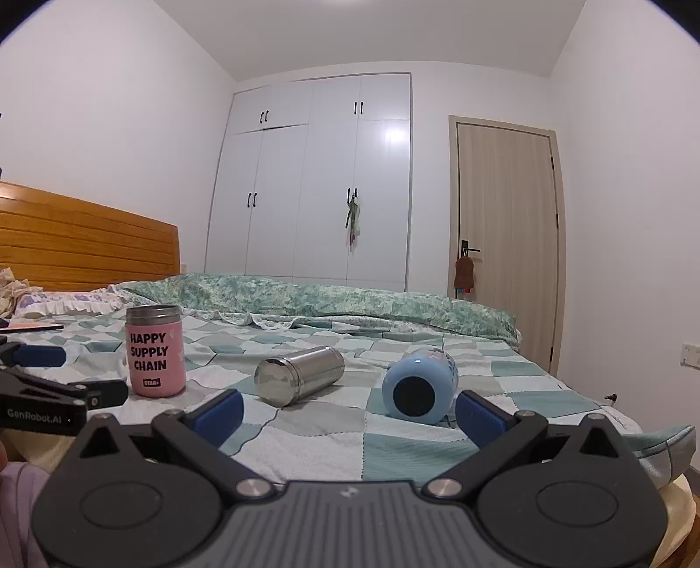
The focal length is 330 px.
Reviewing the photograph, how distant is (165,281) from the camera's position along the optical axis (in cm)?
153.1

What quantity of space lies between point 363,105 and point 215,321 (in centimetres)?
225.5

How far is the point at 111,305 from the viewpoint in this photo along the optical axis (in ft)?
3.74

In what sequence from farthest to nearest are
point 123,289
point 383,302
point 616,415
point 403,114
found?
point 403,114, point 123,289, point 383,302, point 616,415

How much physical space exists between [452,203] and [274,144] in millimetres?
1594

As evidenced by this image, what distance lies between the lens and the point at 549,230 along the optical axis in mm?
2111

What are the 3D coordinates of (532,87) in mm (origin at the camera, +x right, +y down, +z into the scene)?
(1616, -2050, 2035)

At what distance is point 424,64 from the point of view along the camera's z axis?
2.23 meters

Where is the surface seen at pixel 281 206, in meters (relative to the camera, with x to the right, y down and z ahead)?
(-0.573, -0.893, 2.513)

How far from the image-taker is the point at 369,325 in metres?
1.12

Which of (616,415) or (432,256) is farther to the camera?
(432,256)

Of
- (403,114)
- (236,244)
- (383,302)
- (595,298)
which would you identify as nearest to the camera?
(383,302)

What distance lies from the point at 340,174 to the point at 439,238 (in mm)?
923

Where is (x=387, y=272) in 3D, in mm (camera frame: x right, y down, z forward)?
(258, -314, 2368)

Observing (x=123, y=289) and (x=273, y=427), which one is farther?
(x=123, y=289)

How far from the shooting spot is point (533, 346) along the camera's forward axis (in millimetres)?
2173

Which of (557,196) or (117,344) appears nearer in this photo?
(117,344)

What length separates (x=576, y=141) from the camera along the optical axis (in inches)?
68.97

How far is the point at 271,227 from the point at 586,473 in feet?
8.84

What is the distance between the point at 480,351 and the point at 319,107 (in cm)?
259.4

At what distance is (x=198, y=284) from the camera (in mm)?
1431

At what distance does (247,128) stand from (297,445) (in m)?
3.10

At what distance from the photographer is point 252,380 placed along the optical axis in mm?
486
